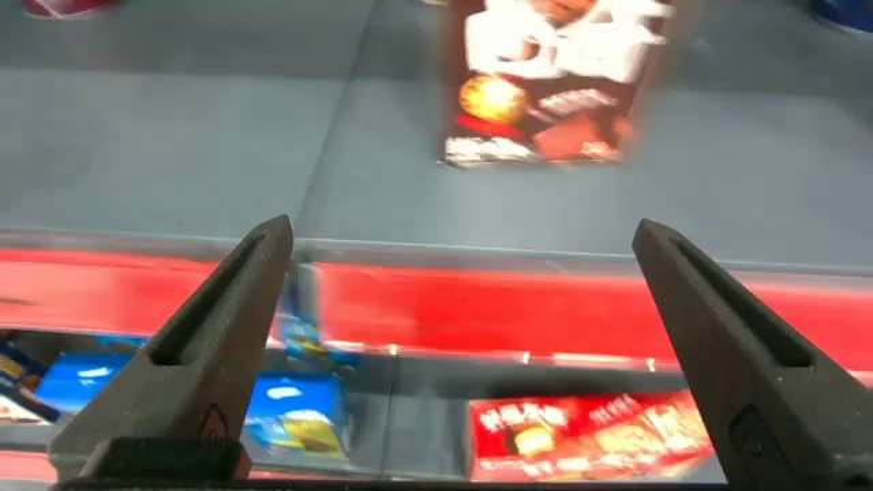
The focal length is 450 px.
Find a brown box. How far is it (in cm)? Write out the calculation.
Position in the image: (555, 60)
Endpoints: (446, 83), (652, 83)
Apparent size = 652 - 446 = 206 px
Real size ≈ 9.5 cm
Distance = focal length × real size / apparent size = 450 × 9.5 / 206 = 20.8 cm
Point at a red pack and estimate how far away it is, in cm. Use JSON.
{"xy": [592, 437], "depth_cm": 43.8}
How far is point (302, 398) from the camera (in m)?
0.43
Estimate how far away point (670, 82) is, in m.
0.28
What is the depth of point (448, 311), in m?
0.20
